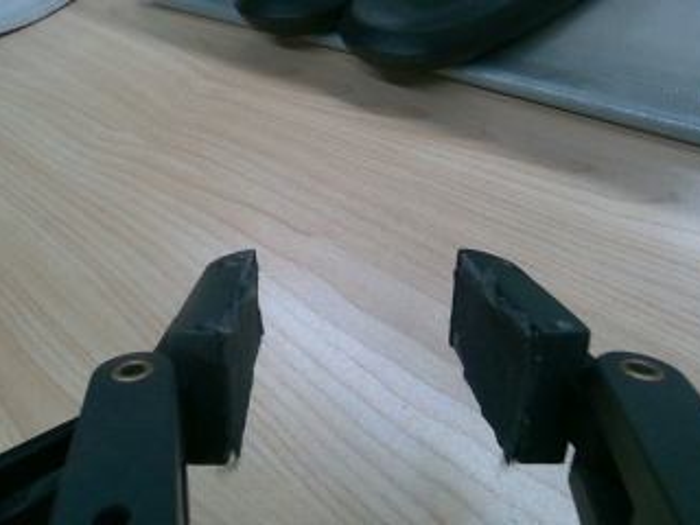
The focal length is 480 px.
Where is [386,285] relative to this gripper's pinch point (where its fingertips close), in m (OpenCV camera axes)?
(0.013, 0.003, 0.084)

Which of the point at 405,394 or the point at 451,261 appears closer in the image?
the point at 405,394

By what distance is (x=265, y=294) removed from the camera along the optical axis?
0.202 m

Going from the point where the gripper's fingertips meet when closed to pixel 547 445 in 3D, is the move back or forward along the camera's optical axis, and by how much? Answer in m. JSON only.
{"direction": "back", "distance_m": 0.034}

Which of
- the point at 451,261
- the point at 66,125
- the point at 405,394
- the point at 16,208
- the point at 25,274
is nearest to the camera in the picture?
the point at 405,394

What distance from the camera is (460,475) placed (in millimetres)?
153

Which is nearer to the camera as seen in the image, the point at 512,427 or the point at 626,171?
the point at 512,427

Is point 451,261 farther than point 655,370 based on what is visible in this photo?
Yes

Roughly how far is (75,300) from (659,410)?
22.6 centimetres

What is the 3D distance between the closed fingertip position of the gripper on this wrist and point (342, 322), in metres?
0.079

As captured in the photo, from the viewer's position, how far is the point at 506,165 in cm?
22.6

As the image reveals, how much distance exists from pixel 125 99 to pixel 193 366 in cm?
29.6

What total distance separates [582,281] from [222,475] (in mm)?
151

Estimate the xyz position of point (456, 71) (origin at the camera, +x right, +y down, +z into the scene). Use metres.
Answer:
(0.056, -0.102, 0.258)

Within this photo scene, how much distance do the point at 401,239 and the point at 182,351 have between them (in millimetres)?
150

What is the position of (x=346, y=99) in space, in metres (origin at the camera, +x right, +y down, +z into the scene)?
(-0.002, -0.093, 0.271)

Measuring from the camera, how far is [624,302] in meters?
0.179

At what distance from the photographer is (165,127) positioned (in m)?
0.281

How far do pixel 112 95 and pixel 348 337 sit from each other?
249 millimetres

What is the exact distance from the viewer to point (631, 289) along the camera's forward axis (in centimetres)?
18.2

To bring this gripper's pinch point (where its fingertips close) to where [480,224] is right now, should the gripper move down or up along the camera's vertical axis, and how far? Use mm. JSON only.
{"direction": "up", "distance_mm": 23}

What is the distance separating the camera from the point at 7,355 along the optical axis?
20.2 cm

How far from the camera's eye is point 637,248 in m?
0.192

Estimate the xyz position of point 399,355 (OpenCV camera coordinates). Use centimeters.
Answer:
(1.8, 3.5, 17.9)

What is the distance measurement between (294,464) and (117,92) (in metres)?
0.277

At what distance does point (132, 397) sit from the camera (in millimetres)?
61

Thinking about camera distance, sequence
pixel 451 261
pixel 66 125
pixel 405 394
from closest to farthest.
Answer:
pixel 405 394
pixel 451 261
pixel 66 125
